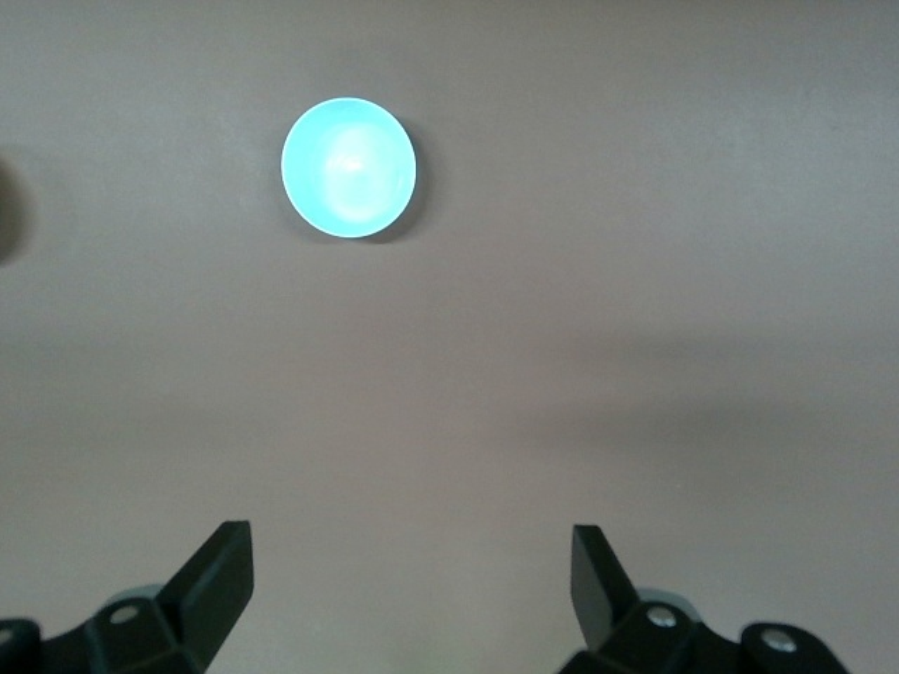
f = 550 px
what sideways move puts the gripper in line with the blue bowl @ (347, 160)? 86 millimetres left
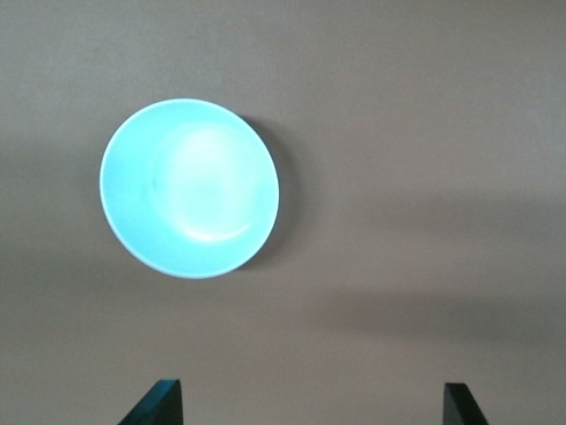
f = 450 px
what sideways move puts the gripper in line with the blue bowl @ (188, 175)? 106 millimetres left
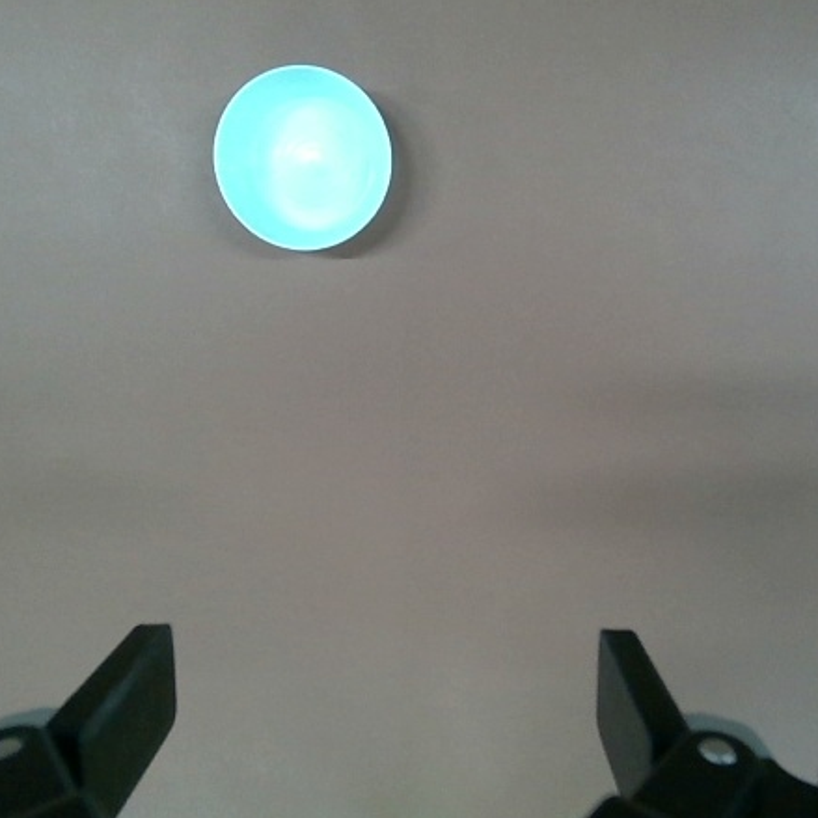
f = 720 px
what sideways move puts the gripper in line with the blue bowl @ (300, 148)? 86 millimetres left
